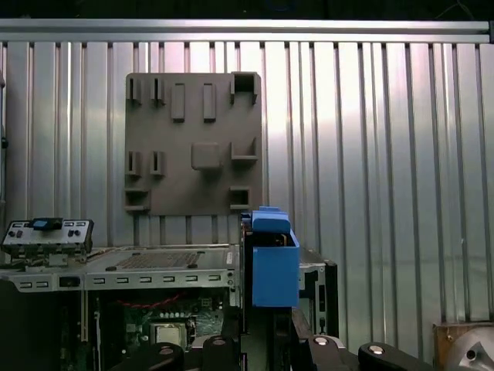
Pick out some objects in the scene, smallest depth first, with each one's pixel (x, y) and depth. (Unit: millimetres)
- round metal part: [375, 349], 102 mm
- round metal part: [320, 341], 109 mm
- silver metal bracket: [54, 260], 331 mm
- green circuit board: [130, 323], 437 mm
- gray plastic board: [194, 141], 464 mm

